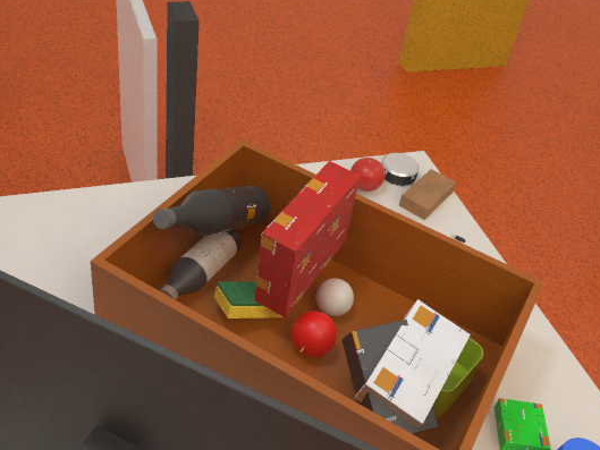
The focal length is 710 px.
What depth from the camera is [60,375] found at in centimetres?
72.8

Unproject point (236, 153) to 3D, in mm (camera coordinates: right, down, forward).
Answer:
(-117, -132, 1313)

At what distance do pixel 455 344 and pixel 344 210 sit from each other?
0.28 metres

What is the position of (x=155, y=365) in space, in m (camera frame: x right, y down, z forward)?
(-0.127, 0.124, 0.640)

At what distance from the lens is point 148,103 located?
7.224 ft

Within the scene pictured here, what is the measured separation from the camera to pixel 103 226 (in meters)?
1.36

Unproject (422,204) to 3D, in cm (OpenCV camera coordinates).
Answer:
(25.8, -4.3, 148.7)

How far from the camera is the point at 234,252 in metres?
1.31

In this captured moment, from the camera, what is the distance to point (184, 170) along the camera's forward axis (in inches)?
103.22

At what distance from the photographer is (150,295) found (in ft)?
3.40

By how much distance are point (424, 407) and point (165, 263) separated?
514mm

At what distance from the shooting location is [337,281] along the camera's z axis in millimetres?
1242

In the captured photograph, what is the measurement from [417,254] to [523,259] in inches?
65.32

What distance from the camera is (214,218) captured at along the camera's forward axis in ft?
3.83

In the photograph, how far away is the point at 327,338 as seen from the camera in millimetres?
1155
